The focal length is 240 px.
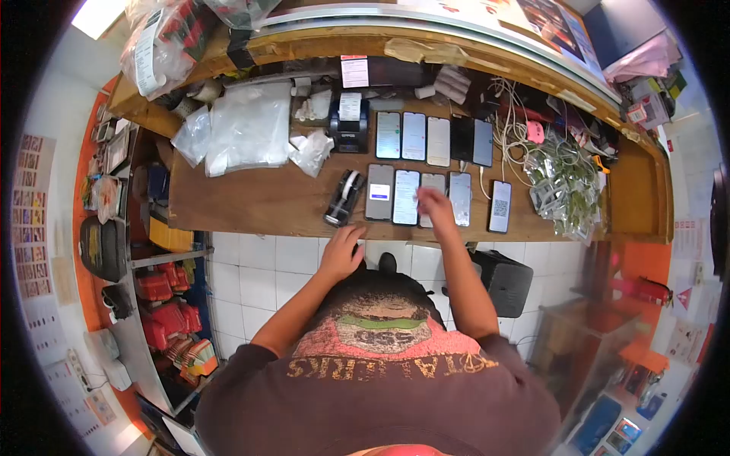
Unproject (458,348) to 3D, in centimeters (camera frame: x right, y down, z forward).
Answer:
(10.7, 15.5, 24.2)

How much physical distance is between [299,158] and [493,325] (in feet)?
2.248

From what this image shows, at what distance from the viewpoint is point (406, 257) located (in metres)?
1.485

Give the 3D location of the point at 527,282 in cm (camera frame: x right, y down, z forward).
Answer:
(78.9, 30.4, 96.1)

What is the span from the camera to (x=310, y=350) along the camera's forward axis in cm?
24.6

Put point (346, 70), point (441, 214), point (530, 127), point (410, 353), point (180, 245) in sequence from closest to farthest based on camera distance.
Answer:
1. point (410, 353)
2. point (441, 214)
3. point (346, 70)
4. point (530, 127)
5. point (180, 245)

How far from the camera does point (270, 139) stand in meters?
0.661

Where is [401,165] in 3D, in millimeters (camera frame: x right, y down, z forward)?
(91, -168, 683)

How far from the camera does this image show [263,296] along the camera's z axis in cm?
150.1

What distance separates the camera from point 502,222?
0.682 m

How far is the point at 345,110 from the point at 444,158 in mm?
333

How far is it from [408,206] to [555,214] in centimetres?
60.5

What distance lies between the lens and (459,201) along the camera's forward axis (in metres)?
0.673

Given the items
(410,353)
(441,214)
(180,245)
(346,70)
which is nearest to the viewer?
(410,353)

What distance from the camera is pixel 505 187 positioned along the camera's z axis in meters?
0.680

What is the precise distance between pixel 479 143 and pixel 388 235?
42.7 centimetres

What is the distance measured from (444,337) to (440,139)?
594 millimetres

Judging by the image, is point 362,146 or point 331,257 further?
point 362,146

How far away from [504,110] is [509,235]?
0.435 meters

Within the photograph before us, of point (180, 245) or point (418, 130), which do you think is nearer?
point (418, 130)

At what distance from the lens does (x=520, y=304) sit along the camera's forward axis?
38.17 inches

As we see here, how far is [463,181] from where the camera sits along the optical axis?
678 mm

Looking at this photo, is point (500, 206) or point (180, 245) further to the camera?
point (180, 245)
